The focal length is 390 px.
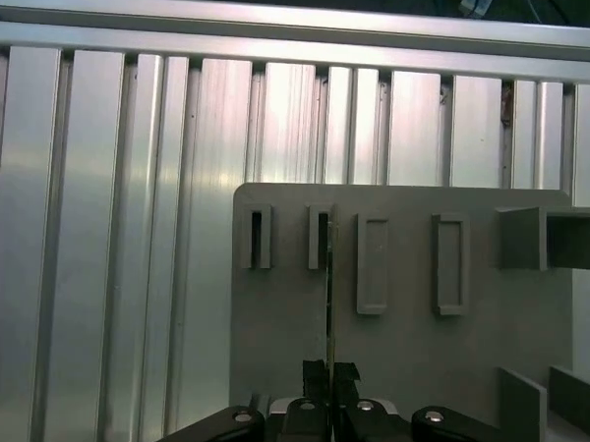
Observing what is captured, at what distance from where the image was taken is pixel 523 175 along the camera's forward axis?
9.51 inches

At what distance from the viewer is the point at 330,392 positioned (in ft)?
0.440

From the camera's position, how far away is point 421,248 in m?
0.231

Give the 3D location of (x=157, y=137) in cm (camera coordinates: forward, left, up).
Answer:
(24.5, 8.6, 5.3)

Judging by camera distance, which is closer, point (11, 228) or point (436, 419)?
point (436, 419)

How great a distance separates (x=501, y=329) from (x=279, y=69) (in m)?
0.209

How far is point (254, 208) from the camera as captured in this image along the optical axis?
0.214 m

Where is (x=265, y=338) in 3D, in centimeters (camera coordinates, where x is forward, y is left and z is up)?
(23.0, 1.8, -6.9)

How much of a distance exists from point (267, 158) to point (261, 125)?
2.2 cm

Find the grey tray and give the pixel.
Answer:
[284, 320]

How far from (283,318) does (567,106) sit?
22.5 cm

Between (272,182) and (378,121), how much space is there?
0.251ft

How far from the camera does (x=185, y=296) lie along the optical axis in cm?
23.8

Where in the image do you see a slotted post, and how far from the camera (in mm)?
(320, 237), 221 mm

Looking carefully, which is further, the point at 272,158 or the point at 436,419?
the point at 272,158

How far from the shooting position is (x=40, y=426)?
234mm

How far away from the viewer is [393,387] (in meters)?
0.227

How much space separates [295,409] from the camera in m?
0.111

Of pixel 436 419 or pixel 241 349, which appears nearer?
pixel 436 419
